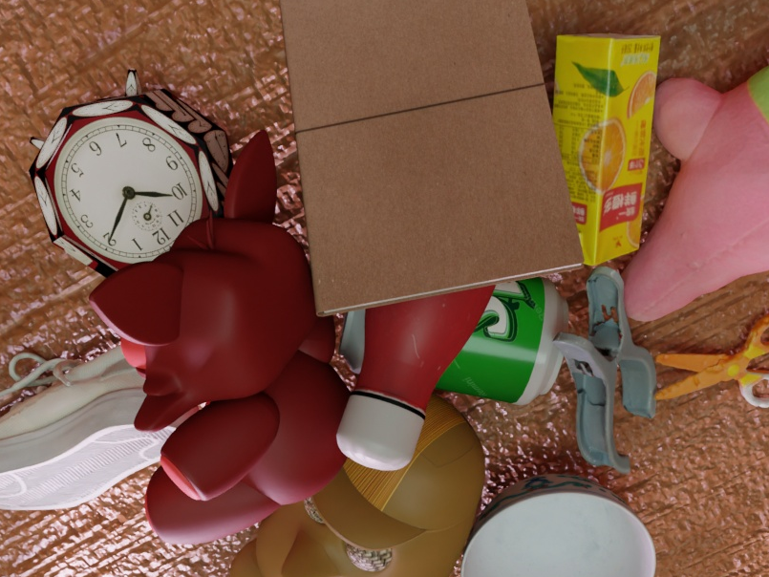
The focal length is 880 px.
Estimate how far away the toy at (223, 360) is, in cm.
49.1
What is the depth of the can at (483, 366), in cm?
58.3
